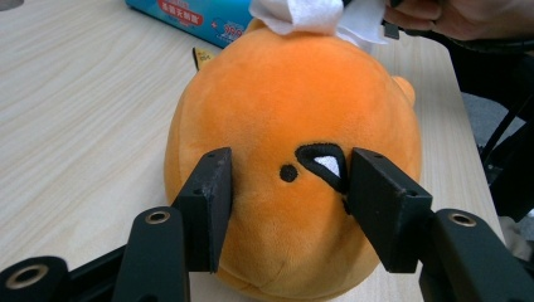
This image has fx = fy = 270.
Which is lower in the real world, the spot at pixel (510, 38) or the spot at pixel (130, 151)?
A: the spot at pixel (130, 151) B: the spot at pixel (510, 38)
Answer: A
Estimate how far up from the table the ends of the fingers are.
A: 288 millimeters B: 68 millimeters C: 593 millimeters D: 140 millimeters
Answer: B
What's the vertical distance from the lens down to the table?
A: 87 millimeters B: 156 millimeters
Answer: B
